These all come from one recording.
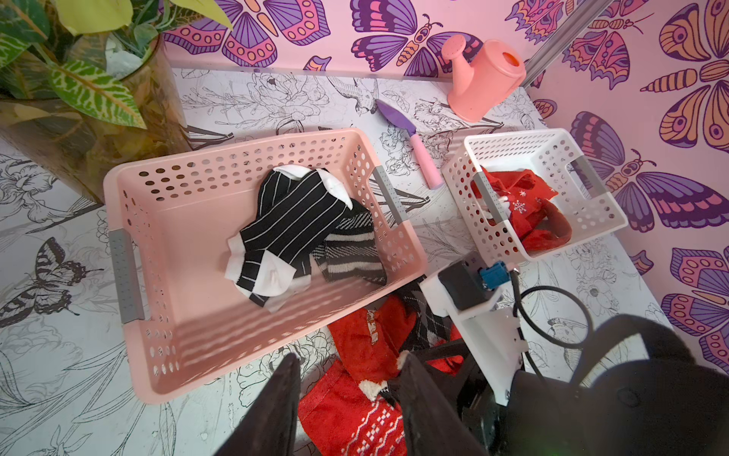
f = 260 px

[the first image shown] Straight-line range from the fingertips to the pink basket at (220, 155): 0.281 m.
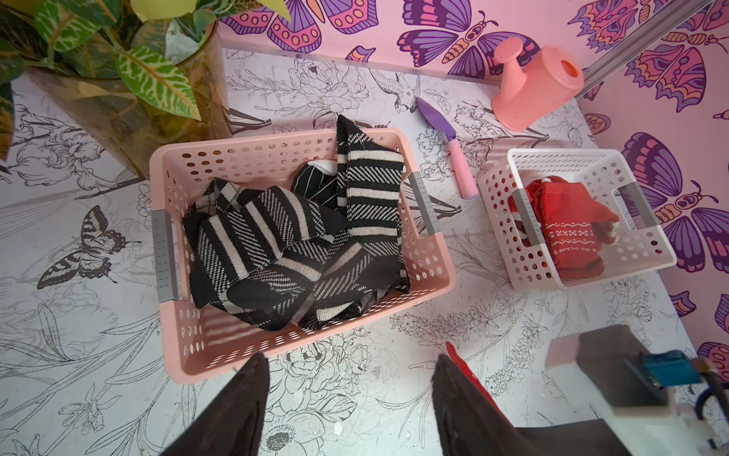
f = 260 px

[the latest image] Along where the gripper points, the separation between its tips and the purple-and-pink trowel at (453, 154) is 0.393 m.
